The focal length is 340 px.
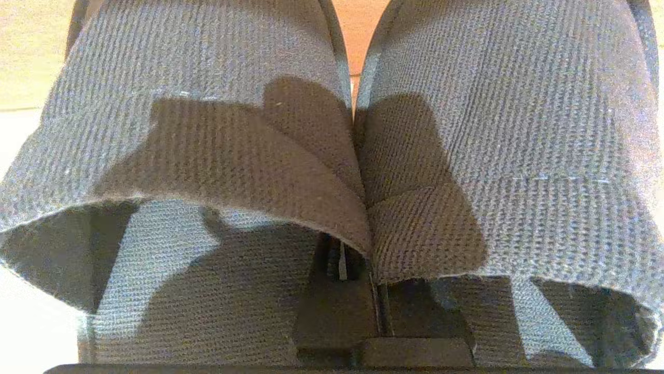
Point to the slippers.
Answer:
[207,155]

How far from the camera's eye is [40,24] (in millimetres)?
196
